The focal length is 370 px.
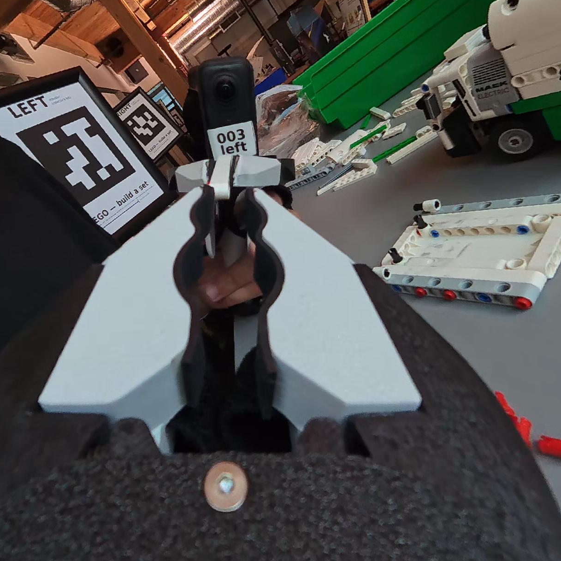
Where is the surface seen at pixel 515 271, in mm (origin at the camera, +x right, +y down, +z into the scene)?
(103, -7, 186)

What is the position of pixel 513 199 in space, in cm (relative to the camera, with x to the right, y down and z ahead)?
(12.7, -4.8, 22.3)

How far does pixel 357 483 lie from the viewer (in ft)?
0.183

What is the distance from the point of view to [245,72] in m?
0.269

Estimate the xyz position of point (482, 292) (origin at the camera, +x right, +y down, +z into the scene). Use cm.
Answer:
(9.0, 0.3, 18.8)

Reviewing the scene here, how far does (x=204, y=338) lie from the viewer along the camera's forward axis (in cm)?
30.7

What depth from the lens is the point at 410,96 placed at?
51.4 cm

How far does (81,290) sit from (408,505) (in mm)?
73

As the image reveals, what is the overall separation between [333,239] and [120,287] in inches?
10.37

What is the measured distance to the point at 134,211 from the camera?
645mm

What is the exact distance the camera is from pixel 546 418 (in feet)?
0.477

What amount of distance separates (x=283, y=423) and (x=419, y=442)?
149mm

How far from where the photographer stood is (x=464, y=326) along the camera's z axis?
0.190 m

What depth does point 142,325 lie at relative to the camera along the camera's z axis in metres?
0.077

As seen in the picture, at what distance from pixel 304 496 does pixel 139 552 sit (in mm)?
21

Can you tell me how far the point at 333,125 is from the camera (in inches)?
24.51
